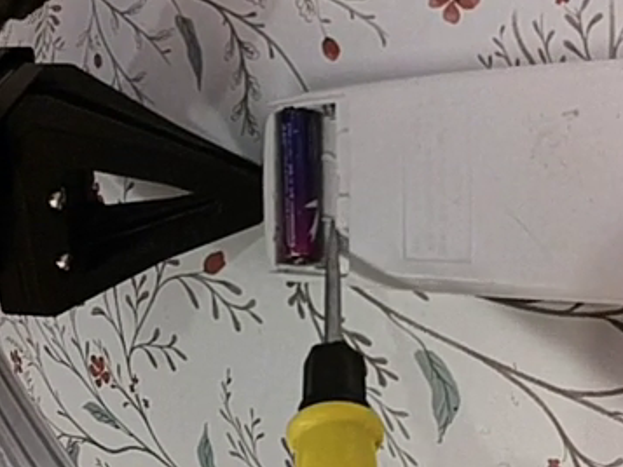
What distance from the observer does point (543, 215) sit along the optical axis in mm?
119

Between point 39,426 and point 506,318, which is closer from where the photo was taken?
point 506,318

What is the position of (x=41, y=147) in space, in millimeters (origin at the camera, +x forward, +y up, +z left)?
(145, 23, 71)

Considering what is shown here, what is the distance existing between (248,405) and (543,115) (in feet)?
0.455

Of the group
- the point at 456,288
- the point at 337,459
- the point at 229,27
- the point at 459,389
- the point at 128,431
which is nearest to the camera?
the point at 337,459

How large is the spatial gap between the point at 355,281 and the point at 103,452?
0.170 meters

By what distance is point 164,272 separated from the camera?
226mm

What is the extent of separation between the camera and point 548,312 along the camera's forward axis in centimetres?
14.1

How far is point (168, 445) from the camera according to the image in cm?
23.1

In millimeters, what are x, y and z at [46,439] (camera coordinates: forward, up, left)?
(298, -115, 149)

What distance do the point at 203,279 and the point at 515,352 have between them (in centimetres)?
11.5

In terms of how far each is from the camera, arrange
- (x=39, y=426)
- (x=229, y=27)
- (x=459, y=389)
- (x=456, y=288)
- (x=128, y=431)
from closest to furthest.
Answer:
1. (x=456, y=288)
2. (x=459, y=389)
3. (x=229, y=27)
4. (x=128, y=431)
5. (x=39, y=426)

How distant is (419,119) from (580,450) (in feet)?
0.306

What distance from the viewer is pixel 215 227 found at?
0.182 m

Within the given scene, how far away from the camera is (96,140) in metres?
0.151

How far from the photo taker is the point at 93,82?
0.173 metres

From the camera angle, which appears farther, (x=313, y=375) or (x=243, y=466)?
(x=243, y=466)

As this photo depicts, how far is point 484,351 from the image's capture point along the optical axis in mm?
151

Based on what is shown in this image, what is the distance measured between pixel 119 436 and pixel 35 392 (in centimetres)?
8.2

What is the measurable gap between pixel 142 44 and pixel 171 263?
9.2 cm

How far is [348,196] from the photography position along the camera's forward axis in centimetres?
15.3

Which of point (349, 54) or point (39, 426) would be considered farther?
point (39, 426)

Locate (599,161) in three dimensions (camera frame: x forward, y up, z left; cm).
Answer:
(11.3, 1.5, -6.0)
